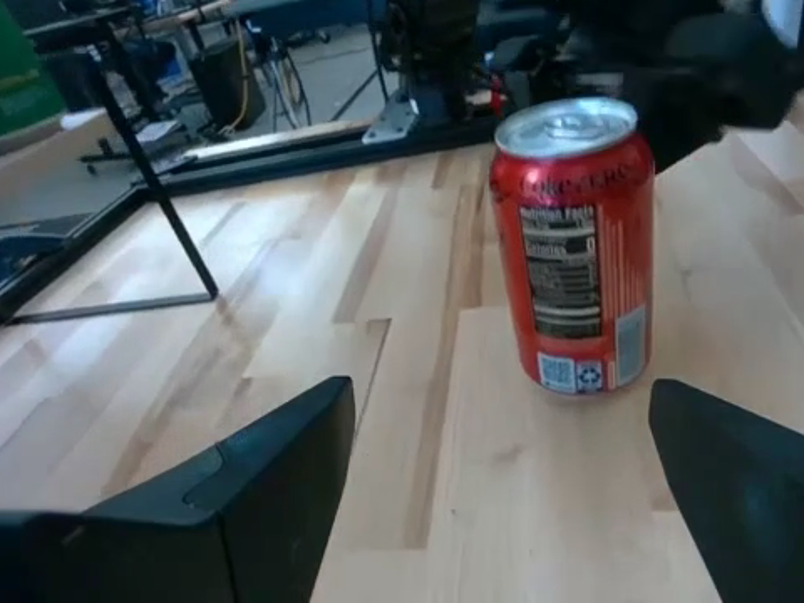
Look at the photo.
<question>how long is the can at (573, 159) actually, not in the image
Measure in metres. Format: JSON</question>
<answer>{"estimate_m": 0.125}</answer>
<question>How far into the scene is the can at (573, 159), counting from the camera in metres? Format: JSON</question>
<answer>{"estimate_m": 0.188}</answer>
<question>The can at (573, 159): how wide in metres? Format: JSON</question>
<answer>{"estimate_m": 0.059}</answer>
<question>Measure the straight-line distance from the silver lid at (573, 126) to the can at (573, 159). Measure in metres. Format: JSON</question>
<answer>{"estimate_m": 0.023}</answer>
